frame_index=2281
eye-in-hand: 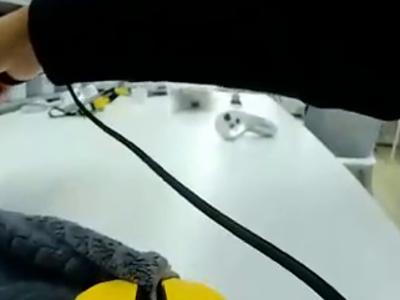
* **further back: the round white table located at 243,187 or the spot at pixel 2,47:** The round white table located at 243,187
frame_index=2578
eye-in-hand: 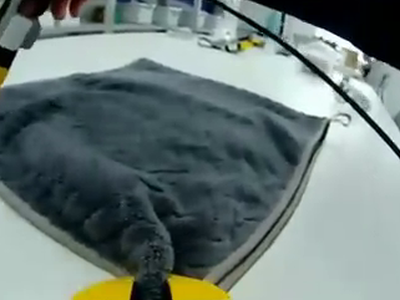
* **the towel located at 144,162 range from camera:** 19 centimetres
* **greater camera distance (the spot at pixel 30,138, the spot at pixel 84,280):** The spot at pixel 30,138
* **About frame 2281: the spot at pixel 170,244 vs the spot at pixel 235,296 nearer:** The spot at pixel 235,296
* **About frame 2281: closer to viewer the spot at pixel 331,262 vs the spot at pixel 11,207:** The spot at pixel 331,262
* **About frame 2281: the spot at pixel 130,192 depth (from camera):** 29 centimetres
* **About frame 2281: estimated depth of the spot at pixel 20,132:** 59 centimetres
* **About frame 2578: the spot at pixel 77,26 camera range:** 205 centimetres
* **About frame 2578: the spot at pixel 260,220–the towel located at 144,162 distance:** 9 centimetres
